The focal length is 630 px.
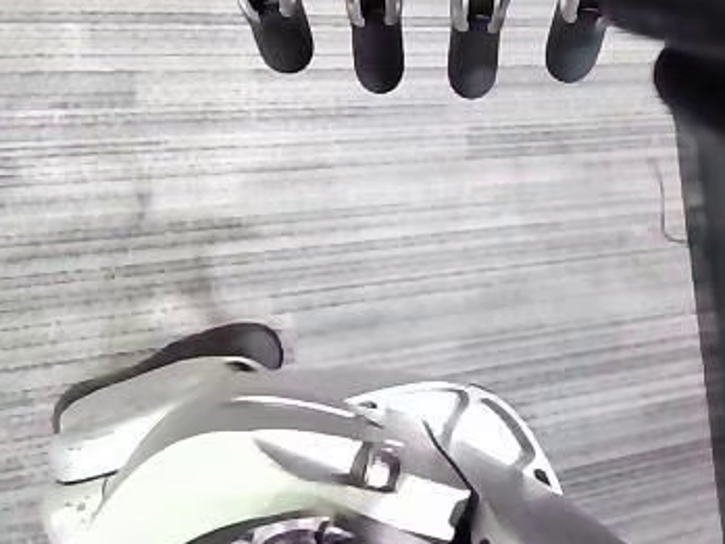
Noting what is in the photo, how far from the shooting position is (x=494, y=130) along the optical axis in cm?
66.1

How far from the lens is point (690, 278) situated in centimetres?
70.5

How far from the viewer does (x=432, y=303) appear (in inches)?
25.38

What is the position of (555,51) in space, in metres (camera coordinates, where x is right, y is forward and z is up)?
(0.050, 0.156, 0.057)

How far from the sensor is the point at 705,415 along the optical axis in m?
0.708

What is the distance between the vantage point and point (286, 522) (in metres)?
0.130

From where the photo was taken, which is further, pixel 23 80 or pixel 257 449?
pixel 23 80

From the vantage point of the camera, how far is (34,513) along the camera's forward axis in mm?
579

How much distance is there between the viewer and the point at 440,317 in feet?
2.120

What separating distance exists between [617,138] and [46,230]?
1.894 feet

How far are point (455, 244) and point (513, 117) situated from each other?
0.155 metres

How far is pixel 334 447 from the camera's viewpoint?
0.147m

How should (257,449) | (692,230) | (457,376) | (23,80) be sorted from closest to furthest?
(257,449), (23,80), (457,376), (692,230)

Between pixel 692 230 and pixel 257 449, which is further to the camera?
pixel 692 230

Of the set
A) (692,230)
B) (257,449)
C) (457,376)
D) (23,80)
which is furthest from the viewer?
(692,230)

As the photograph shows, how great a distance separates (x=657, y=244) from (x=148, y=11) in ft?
1.897

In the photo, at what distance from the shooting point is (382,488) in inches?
5.32

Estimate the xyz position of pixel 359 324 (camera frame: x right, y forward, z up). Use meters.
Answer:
(-0.001, 0.630, -0.050)

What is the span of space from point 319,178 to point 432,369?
0.728 ft

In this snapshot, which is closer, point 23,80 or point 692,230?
point 23,80

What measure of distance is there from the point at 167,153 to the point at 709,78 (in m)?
0.576

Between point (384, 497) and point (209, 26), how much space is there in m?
0.562

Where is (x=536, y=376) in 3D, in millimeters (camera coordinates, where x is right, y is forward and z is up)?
(187, 667, -112)
